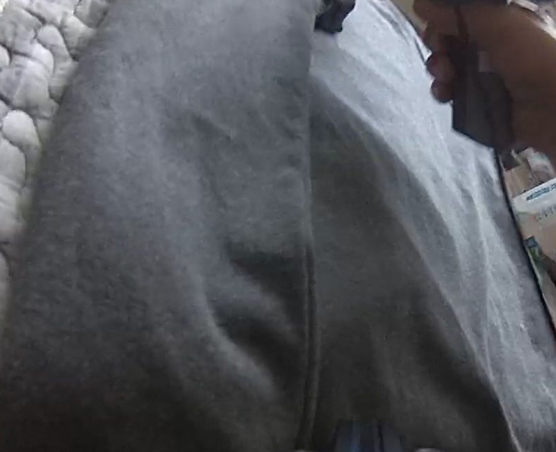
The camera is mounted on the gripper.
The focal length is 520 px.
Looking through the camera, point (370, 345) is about 18.9 centimetres away.
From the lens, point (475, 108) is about 28.7 centimetres away.
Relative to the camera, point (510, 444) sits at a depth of 22.7 centimetres.
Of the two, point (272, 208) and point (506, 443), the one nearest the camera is point (272, 208).
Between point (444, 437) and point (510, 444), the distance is 5.8 centimetres.
